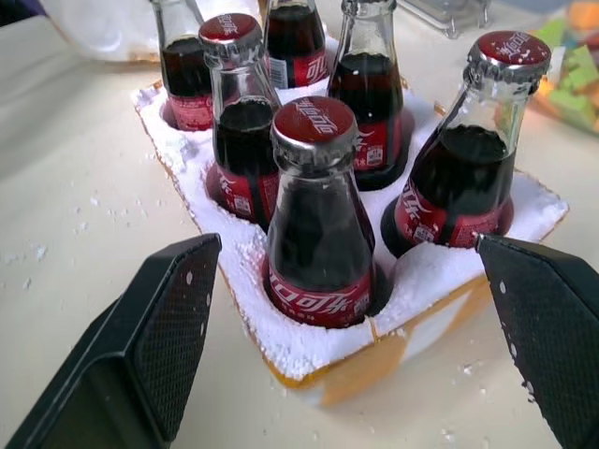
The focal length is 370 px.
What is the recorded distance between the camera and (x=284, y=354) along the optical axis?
0.152 m

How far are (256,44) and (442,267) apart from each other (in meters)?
0.136

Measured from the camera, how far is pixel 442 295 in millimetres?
163

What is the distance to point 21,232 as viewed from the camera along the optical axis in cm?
32.8

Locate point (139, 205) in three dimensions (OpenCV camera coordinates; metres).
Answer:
(-0.143, -0.017, 0.341)

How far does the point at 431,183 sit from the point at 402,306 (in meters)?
0.058

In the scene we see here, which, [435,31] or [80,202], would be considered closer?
[80,202]

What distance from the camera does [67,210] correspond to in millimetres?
341

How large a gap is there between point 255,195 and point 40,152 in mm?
323

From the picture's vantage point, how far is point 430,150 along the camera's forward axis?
173 mm

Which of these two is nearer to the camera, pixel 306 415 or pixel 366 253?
pixel 366 253

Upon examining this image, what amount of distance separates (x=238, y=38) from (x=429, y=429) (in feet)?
0.760

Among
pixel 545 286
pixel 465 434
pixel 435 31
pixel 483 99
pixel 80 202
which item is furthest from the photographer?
pixel 435 31

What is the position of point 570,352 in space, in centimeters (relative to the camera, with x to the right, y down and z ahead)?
(5.0, 2.3, 6.6)

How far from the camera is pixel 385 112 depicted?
21.3cm

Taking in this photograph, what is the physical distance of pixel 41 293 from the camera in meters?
0.288

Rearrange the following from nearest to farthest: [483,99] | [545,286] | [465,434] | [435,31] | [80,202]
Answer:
1. [545,286]
2. [483,99]
3. [465,434]
4. [80,202]
5. [435,31]

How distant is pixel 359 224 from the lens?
146 mm

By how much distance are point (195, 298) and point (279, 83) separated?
24.1cm

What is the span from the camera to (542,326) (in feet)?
0.243

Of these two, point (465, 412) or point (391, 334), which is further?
point (465, 412)

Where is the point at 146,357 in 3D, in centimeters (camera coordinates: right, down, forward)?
(-2.4, 2.2, 6.0)

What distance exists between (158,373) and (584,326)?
0.074m
